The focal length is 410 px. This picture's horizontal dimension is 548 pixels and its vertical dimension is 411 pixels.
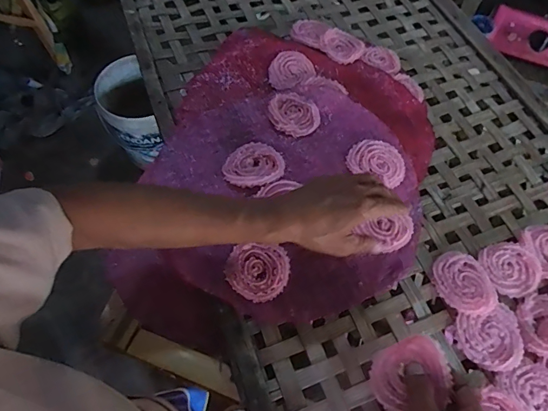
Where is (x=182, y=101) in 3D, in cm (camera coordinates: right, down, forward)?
(-13.3, -15.1, 59.4)

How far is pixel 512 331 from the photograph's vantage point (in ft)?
1.525

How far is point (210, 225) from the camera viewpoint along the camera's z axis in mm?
392

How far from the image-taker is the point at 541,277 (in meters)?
0.501

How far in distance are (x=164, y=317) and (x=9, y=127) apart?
1.456m

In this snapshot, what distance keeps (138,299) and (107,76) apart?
1.125 meters

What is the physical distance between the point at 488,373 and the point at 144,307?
388 mm

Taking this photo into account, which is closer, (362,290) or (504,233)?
(362,290)

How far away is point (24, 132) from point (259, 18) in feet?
4.005

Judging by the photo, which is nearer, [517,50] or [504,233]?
[504,233]

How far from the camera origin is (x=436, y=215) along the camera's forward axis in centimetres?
54.4

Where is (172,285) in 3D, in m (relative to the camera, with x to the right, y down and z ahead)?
(-0.115, 0.091, 0.466)

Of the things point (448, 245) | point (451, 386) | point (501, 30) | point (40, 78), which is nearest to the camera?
point (451, 386)

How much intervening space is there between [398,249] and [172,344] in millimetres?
288

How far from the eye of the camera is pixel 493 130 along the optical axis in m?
0.629

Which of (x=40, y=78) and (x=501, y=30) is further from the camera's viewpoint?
(x=40, y=78)

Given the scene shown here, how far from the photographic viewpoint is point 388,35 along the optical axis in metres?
0.728

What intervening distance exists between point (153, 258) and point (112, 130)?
3.413 feet

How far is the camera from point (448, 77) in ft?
2.236

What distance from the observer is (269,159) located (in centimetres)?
54.0

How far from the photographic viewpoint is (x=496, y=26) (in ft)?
3.294

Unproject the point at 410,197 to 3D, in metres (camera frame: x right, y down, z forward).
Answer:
(0.181, -0.011, 0.547)

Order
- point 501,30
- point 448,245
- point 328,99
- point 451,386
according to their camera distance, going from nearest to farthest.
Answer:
point 451,386 → point 448,245 → point 328,99 → point 501,30
